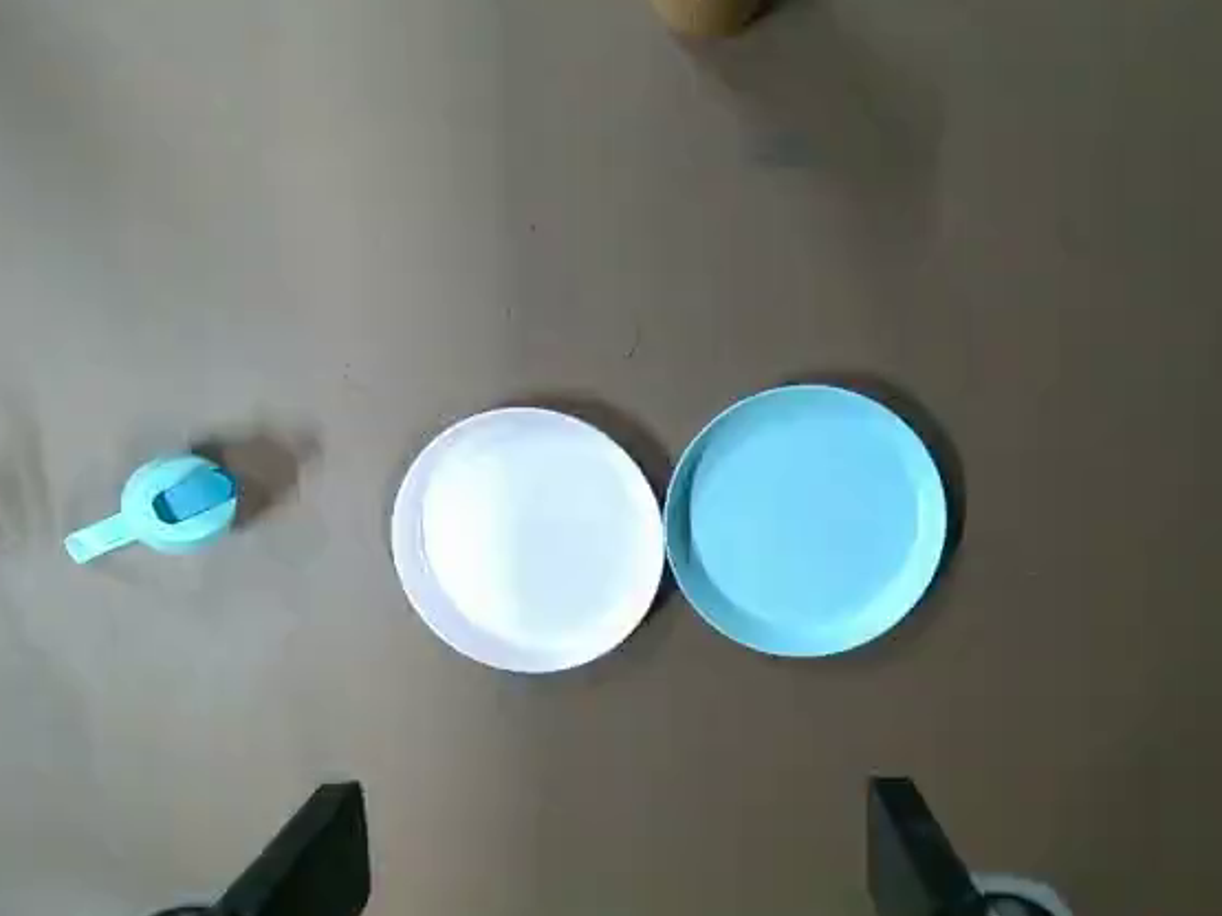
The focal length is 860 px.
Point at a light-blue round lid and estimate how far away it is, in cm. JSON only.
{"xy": [806, 500], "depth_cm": 56.9}
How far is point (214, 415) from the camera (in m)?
0.583
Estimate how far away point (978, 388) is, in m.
0.550
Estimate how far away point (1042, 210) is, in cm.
52.4
